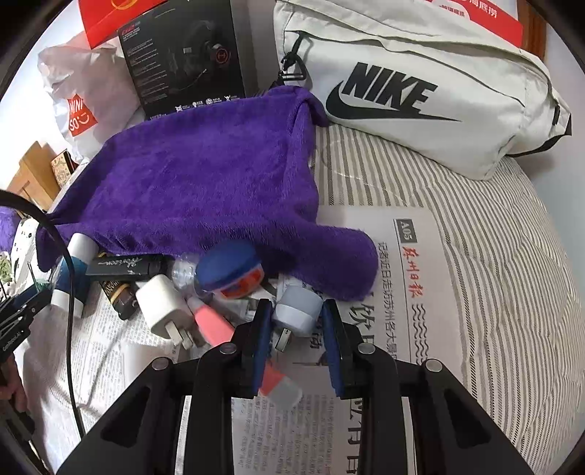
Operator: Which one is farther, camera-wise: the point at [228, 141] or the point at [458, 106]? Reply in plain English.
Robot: The more distant is the point at [228, 141].
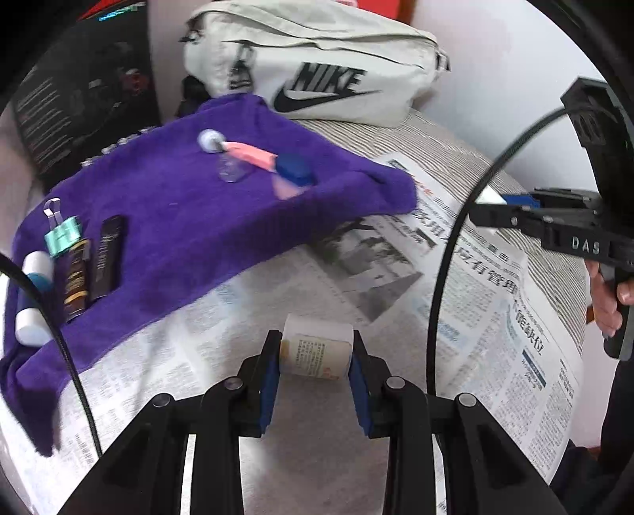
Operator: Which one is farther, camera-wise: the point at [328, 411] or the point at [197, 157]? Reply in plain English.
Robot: The more distant is the point at [197, 157].
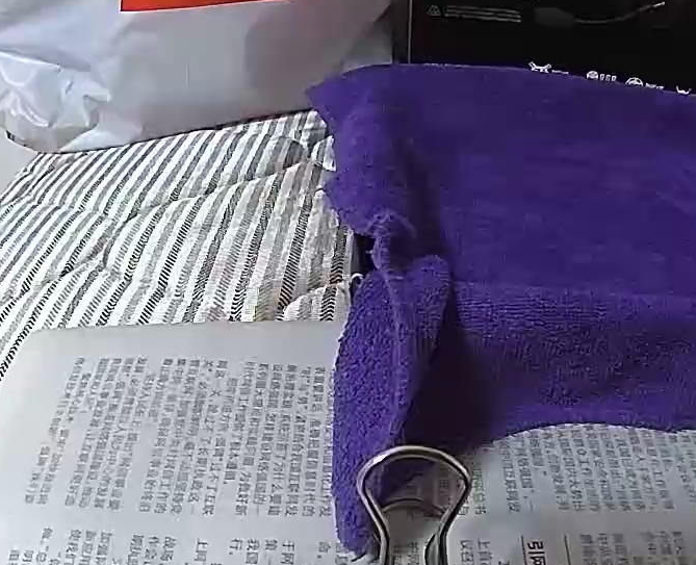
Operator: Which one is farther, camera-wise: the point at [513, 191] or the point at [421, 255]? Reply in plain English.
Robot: The more distant is the point at [513, 191].
